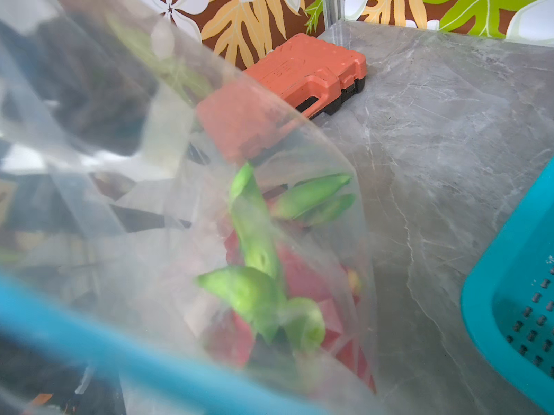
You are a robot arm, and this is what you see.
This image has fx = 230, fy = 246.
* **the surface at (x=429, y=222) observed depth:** 0.267 m.
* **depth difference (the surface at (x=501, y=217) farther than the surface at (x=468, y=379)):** 0.054 m.
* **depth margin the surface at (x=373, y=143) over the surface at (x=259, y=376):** 0.280 m.
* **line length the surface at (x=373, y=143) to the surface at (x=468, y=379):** 0.267 m.
